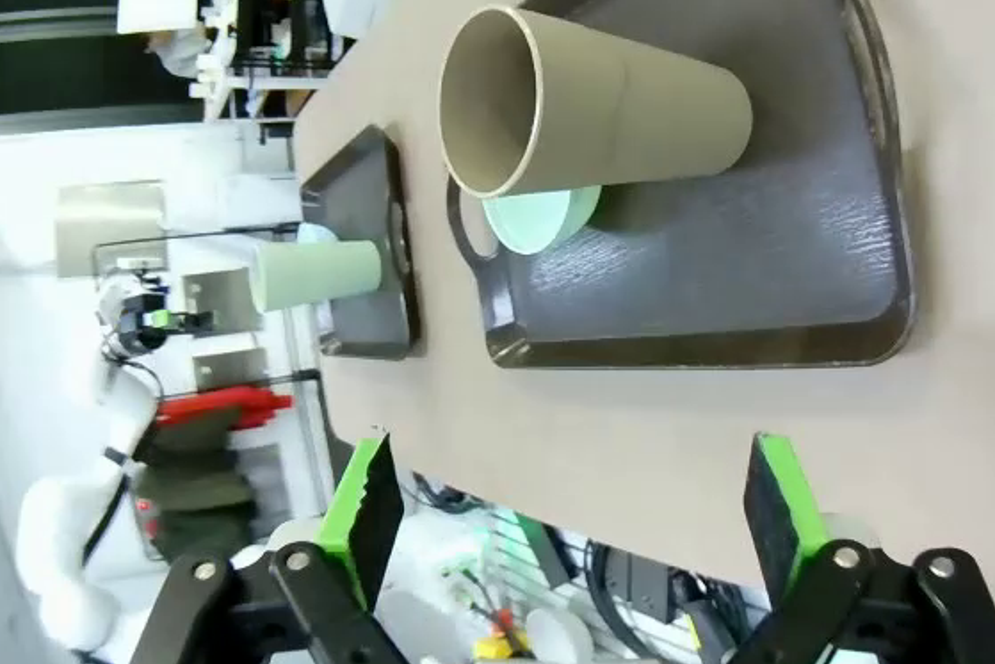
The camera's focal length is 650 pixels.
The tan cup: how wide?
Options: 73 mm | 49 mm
73 mm
